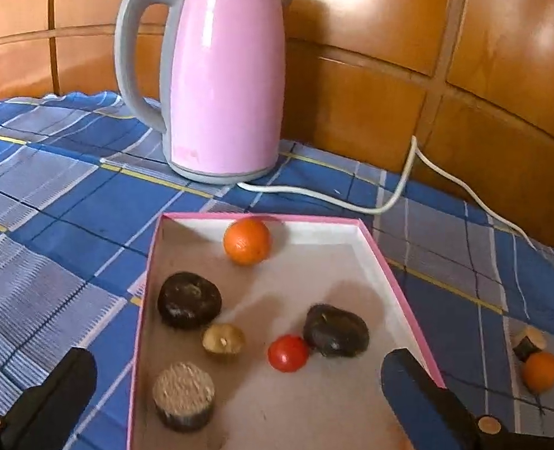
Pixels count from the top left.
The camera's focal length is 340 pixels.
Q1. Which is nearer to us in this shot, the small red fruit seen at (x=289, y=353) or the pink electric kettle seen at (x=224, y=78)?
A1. The small red fruit

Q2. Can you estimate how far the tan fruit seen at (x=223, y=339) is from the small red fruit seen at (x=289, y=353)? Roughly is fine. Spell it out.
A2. Four centimetres

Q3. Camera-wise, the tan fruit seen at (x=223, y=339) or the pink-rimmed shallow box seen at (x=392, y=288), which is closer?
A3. The tan fruit

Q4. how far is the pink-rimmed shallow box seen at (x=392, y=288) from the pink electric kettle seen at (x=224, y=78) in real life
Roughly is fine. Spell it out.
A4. Twenty-five centimetres

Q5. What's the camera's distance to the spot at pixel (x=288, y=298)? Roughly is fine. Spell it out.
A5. Twenty-seven centimetres

